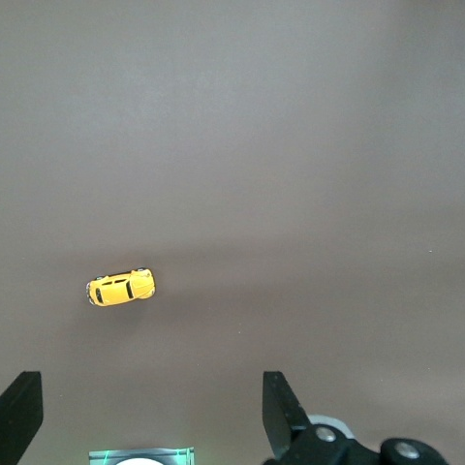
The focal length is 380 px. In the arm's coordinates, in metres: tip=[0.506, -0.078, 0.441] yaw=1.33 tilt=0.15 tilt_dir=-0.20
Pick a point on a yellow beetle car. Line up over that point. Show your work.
Yellow beetle car: at (119, 288)
Spot straight below the gripper: (169, 210)
Offset right in the image ≈ -0.080 m
Offset up in the image ≈ -0.119 m
Image right, in the arm's axes = (cos(yaw), sin(yaw)) = (cos(1.33), sin(1.33)) = (0.238, 0.971)
Image up, in the arm's axes = (-sin(yaw), cos(yaw)) = (-0.971, 0.238)
Move = offset right * image right + offset up * image up = -0.080 * (0.238, 0.971) + (-0.119) * (-0.971, 0.238) = (0.097, -0.106) m
Goal = tip + move = (0.506, -0.078) + (0.097, -0.106) = (0.603, -0.184) m
Length of the move = sqrt(0.097^2 + (-0.106)^2) = 0.144 m
Lined up before the move (within 0.02 m)? 0.144 >= 0.02, so no
